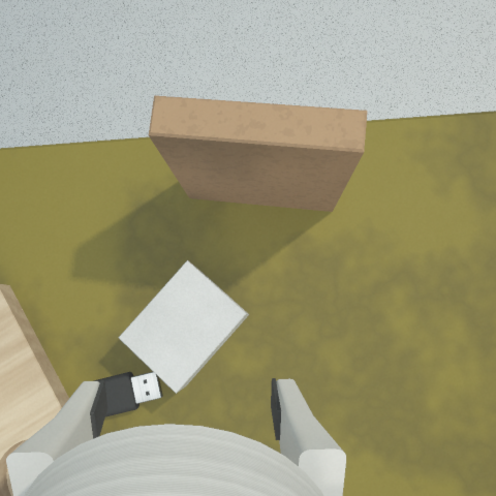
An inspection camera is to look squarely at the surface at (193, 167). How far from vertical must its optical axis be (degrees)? 90°
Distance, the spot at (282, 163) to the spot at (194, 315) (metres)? 0.076 m
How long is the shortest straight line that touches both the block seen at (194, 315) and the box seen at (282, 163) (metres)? 0.033 m
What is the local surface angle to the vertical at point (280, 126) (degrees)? 90°
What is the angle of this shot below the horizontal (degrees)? 81°
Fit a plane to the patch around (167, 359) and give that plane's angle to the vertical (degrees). 90°
